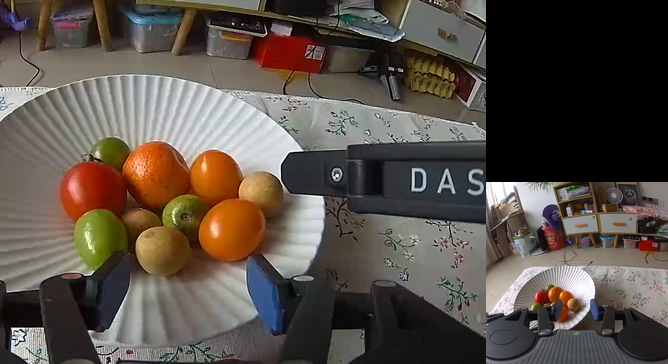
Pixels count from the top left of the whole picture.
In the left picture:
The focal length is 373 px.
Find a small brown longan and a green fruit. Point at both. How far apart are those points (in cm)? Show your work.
Small brown longan: at (163, 250), depth ≈ 17.2 cm
Green fruit: at (100, 238), depth ≈ 17.1 cm
Difference in the image plane ≈ 3.0 cm
Depth difference = 17.2 − 17.1 = 0.1 cm
Straight-line distance = √(difference in the image plane² + depth difference²) = √(3.0² + 0.1²) = 3.0 cm
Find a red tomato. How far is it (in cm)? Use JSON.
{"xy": [93, 189], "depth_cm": 19.4}
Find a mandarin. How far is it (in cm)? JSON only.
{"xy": [155, 174], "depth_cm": 20.7}
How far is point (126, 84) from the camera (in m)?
0.28
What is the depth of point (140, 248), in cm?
17.3
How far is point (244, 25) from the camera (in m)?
1.09
